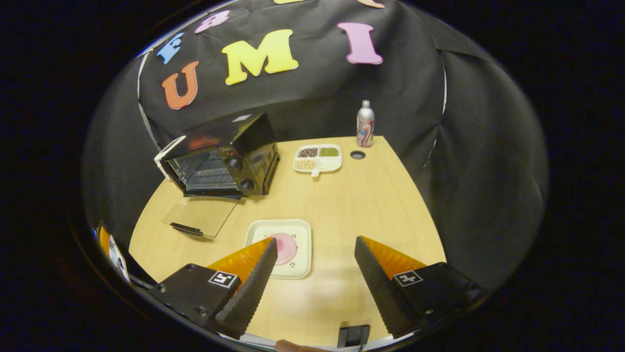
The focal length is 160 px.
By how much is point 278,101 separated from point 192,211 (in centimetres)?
59.7

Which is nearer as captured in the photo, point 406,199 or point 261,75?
point 406,199

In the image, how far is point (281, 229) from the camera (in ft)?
1.081

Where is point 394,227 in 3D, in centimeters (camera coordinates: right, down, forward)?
(17.5, 11.7, 29.5)

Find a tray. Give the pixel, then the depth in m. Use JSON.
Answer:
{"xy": [302, 232], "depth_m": 0.315}

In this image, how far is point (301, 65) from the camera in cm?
47.5

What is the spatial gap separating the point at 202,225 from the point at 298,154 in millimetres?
412

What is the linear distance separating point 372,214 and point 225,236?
35.6 cm

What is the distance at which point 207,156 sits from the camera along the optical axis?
0.536 m

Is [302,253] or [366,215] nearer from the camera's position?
[302,253]

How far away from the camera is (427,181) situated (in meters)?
0.774

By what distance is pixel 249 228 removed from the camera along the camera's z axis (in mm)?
321

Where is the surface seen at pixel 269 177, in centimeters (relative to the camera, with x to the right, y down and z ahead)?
(-13.9, -0.7, 48.3)

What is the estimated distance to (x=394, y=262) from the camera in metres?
0.089

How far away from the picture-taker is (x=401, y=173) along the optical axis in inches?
16.56

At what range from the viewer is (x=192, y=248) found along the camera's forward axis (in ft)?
0.947

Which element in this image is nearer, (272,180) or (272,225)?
(272,225)

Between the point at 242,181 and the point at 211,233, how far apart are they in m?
0.186
